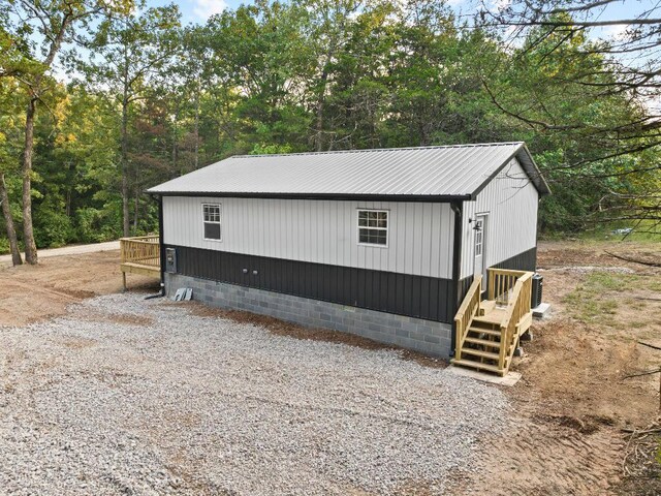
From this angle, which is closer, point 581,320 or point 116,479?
point 116,479

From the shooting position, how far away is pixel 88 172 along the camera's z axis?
2769 centimetres

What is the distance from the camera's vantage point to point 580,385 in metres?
7.42

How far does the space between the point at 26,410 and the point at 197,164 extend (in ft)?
72.8

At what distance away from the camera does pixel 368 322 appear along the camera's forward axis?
9.80 meters

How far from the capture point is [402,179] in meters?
9.70

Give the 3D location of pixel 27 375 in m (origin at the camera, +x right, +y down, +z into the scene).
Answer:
(-4.85, 2.04, 7.34)

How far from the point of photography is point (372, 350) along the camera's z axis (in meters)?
9.16

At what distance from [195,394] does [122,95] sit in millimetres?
24547

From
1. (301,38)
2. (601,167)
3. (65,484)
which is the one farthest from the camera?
(301,38)

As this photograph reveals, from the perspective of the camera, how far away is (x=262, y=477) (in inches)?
191

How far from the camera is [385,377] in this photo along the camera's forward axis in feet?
25.2

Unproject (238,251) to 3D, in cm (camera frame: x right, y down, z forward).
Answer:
(-245, 10, 1216)

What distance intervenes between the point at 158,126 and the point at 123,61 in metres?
3.71

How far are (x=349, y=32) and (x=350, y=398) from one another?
22746 mm

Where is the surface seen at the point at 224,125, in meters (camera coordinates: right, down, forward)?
(-7.23, -8.36, 31.38)

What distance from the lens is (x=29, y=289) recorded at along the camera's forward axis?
14219 millimetres

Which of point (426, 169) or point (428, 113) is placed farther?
point (428, 113)

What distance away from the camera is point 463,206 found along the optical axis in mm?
8422

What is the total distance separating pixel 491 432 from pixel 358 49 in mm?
23476

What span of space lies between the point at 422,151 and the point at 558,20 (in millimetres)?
8162

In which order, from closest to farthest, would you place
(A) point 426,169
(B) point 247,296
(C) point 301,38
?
1. (A) point 426,169
2. (B) point 247,296
3. (C) point 301,38

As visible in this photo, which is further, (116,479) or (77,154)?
(77,154)
